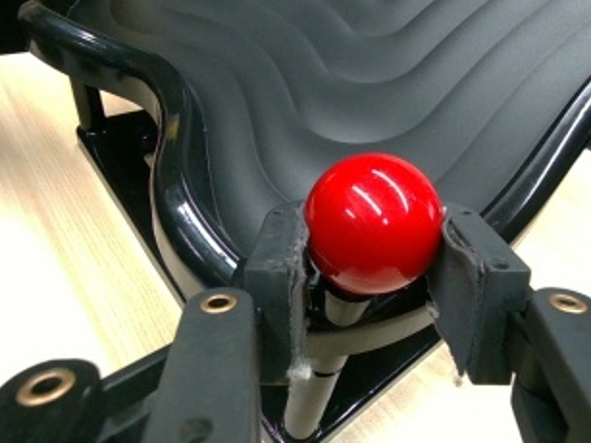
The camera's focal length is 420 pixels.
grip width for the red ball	3 cm
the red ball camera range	8 cm
